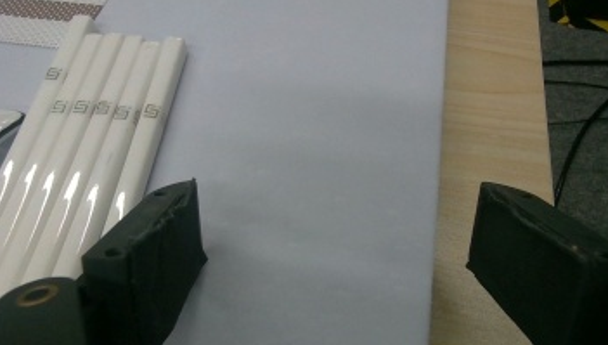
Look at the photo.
Input: Camera distance of the white chopsticks located at x=80, y=169? Answer in a sentence.
Output: I'd estimate 113 millimeters.
Input: Estimate how far the spot at pixel x=245, y=103 lies from the white chopsticks located at x=80, y=169 in the physical scene. Answer in a sentence.
Output: It's about 55 millimeters.
Input: How far from the camera would you say the spot at pixel x=452, y=305 is? Tell me briefly.
Output: 111 millimeters from the camera.
